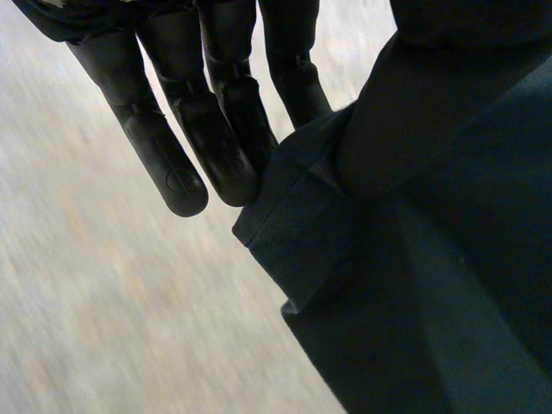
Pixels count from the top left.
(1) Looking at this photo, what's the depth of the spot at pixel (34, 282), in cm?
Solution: 56.8 cm
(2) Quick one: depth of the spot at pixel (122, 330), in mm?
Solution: 578 mm
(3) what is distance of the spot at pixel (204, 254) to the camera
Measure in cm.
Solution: 63.6 cm
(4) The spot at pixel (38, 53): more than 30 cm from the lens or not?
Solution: Yes
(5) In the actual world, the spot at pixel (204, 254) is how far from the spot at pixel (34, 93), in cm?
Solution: 44.8 cm
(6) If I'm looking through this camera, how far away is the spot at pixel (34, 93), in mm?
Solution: 640 mm
